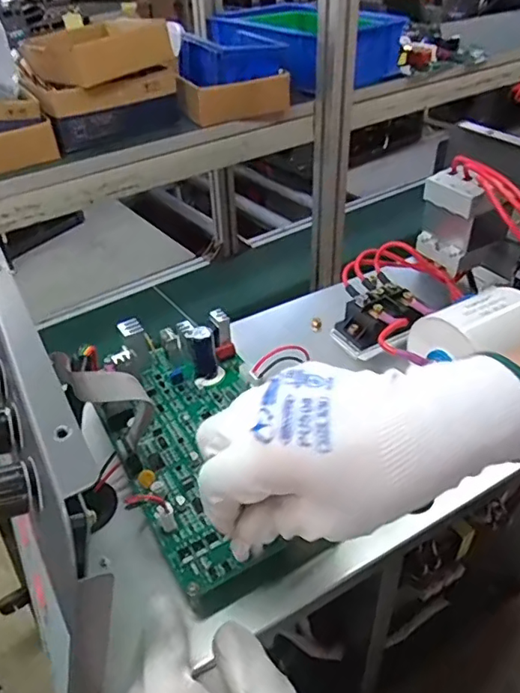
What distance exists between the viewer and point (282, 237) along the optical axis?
1.26 metres

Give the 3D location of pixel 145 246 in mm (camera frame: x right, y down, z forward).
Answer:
(-296, -259, 1399)

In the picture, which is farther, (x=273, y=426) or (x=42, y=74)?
(x=42, y=74)

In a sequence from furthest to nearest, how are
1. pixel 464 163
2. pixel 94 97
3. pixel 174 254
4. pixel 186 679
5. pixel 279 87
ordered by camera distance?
pixel 174 254 → pixel 279 87 → pixel 94 97 → pixel 464 163 → pixel 186 679

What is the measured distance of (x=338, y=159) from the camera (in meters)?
0.85

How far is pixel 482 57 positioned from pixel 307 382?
0.98 metres

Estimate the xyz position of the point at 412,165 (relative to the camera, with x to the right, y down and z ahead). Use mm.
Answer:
(485, -578, 1720)

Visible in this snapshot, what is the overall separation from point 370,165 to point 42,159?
1264 mm

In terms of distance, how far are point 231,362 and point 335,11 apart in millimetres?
559

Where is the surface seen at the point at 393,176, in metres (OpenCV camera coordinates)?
(0.426, -0.543, 1.723)

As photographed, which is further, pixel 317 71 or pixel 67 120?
pixel 317 71

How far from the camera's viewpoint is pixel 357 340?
46.9 cm

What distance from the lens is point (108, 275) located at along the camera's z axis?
53.34 inches

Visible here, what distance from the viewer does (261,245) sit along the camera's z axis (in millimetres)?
1283

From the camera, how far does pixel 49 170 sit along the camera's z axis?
0.65m

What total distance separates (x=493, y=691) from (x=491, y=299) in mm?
421

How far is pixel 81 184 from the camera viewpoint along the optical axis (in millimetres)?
675

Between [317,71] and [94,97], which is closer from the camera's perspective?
[94,97]

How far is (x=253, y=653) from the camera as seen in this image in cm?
26.0

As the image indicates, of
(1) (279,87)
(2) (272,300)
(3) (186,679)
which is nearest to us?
(3) (186,679)

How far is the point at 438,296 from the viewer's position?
1.763 ft

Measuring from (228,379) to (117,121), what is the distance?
44.9 cm

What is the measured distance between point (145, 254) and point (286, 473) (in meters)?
1.22
